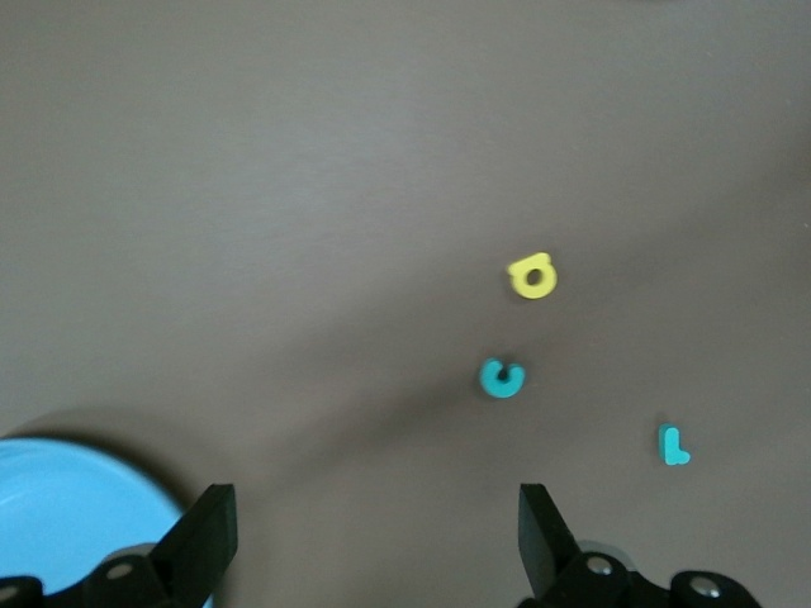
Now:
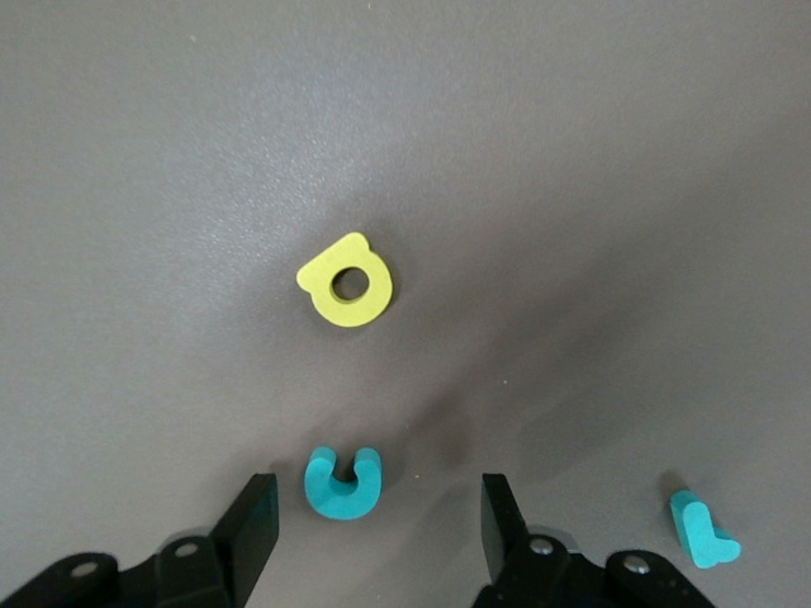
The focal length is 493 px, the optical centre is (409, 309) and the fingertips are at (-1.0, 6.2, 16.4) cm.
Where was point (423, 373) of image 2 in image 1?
[557, 329]
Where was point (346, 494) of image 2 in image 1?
[503, 383]
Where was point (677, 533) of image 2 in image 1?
[659, 446]
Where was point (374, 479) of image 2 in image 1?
[519, 379]
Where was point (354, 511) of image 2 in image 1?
[506, 392]
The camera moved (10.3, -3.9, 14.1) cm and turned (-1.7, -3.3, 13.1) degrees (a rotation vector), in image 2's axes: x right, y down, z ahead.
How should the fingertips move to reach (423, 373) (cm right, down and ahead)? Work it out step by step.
In image 1: (557, 329)
Lens distortion: small
With the camera's turn undone = (557, 329) rotated by (1.7, 3.3, -13.1) degrees = (587, 277)
Parallax in x = 587 - 423 = 164 px
Pixels from centre = 587 - 409 = 178 px
Depth = (focal length * move right - pixels from centre * move ahead) / parallax = (493 * 10.3 - 178 * 14.1) / 164 = (5077.9 - 2509.8) / 164 = 2568.1 / 164 = 15.7 cm
Right of the camera = (x - centre x) * depth / focal length = (423 - 409) * 15.7 / 493 = 0.4 cm
Down from the camera = (y - centre y) * depth / focal length = (373 - 309) * 15.7 / 493 = 2.0 cm
Offset = (right, down, depth) - fingertips = (0.4, 2.0, 15.7) - (-1.0, 6.2, 16.4) = (1.4, -4.2, -0.7) cm
Is that point where the fingertips would close? no
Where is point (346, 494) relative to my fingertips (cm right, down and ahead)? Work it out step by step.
In image 1: (503, 383)
Lens distortion: small
With the camera's turn undone = (503, 383) rotated by (1.7, 3.3, -13.1) degrees = (545, 342)
Parallax in x = 545 - 346 = 199 px
Pixels from centre = 545 - 409 = 136 px
Depth = (focal length * move right - pixels from centre * move ahead) / parallax = (493 * 10.3 - 136 * 14.1) / 199 = (5077.9 - 1917.6) / 199 = 3160.3 / 199 = 15.9 cm
Right of the camera = (x - centre x) * depth / focal length = (346 - 409) * 15.9 / 493 = -2.0 cm
Down from the camera = (y - centre y) * depth / focal length = (494 - 309) * 15.9 / 493 = 6.0 cm
Offset = (right, down, depth) - fingertips = (-2.0, 6.0, 15.9) - (-1.0, 6.2, 16.4) = (-1.0, -0.2, -0.5) cm
Is that point where the fingertips would close? yes
